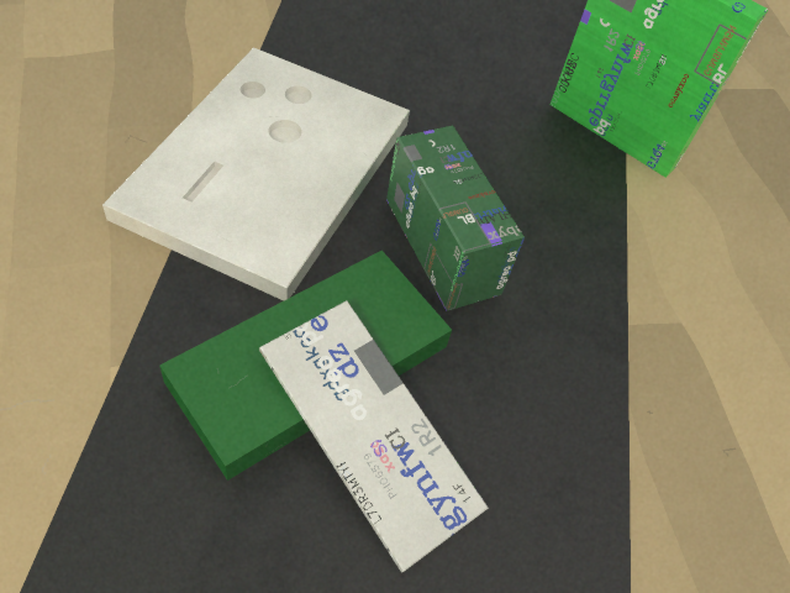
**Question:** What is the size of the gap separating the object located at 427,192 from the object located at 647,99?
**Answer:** About 98 millimetres.

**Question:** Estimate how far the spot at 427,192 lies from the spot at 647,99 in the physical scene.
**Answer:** About 143 millimetres.

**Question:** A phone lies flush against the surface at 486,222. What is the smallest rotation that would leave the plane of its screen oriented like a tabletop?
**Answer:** About 0 degrees.

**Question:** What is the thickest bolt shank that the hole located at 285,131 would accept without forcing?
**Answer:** About 17 millimetres.

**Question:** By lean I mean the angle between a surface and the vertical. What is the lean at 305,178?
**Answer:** About 90 degrees.

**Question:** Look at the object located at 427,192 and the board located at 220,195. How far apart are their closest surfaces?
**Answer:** About 13 millimetres.

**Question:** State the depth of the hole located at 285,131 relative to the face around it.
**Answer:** About 5 millimetres.

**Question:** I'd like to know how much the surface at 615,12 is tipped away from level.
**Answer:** About 90 degrees.

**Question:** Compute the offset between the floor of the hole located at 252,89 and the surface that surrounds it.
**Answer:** About 5 millimetres.

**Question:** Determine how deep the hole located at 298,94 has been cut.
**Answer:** About 4 millimetres.

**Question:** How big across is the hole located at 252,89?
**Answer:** About 13 millimetres.

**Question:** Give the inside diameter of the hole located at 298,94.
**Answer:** About 14 millimetres.

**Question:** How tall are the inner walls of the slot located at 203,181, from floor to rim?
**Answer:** About 4 millimetres.

